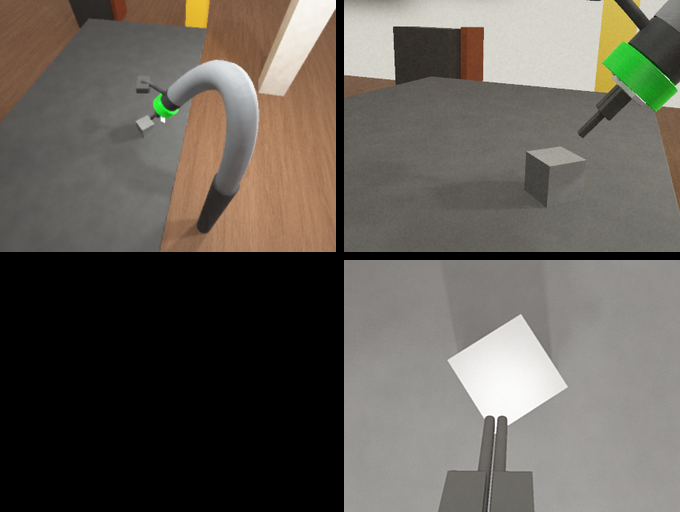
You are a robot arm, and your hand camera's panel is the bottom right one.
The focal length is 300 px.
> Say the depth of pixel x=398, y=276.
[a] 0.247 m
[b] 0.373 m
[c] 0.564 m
[a]
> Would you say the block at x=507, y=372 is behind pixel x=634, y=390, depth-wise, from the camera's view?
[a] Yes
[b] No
[b]
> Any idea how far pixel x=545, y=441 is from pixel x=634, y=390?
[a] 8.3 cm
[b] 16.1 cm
[a]
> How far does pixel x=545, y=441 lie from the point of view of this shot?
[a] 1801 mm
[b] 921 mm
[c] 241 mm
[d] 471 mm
[c]
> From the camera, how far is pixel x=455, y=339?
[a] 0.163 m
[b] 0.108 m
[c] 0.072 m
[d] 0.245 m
[d]
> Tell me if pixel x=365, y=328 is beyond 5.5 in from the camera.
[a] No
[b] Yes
[b]
